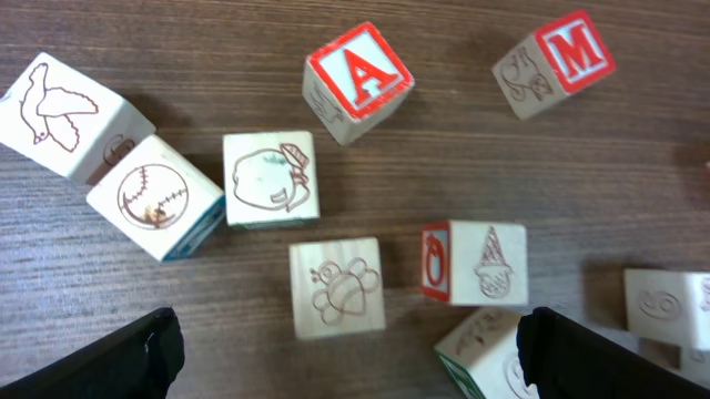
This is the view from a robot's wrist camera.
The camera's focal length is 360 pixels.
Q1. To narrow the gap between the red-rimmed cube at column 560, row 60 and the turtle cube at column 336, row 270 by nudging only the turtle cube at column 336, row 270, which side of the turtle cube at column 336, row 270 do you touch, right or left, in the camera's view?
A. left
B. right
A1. A

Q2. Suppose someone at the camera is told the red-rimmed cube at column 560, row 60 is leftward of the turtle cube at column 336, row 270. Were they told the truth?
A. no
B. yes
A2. A

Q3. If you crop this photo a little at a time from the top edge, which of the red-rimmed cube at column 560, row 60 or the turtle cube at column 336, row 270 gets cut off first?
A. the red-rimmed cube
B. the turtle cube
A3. A

